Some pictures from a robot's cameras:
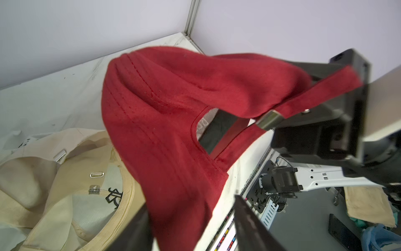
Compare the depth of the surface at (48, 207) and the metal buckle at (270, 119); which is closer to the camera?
The metal buckle at (270, 119).

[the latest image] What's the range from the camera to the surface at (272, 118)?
12.4 cm.

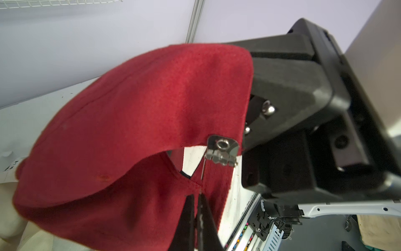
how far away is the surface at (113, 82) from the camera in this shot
6.9 cm.

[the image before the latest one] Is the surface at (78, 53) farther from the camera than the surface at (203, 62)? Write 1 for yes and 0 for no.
1

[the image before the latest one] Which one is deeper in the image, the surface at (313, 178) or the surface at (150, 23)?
The surface at (150, 23).

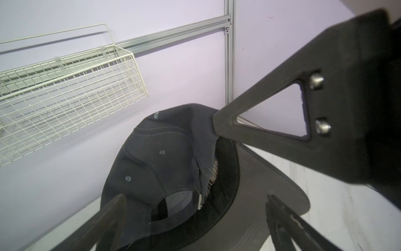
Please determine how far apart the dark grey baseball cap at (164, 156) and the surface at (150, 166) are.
2.9 cm.

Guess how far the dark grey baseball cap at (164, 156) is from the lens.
19.2 cm.

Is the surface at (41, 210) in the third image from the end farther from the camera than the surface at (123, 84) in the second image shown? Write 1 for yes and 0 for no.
1

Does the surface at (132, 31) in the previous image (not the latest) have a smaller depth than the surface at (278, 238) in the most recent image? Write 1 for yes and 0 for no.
0

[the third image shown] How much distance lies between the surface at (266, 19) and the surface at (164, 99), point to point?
43.3 cm.

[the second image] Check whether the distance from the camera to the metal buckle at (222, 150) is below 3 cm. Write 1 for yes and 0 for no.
0

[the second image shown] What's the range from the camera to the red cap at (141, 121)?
6.4 cm.

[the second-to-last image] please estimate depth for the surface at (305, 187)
6.3 cm.

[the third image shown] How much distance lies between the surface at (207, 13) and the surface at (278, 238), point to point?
59.5 cm.

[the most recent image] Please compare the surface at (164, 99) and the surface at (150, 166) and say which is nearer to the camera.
The surface at (150, 166).

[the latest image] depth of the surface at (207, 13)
49.7 cm.

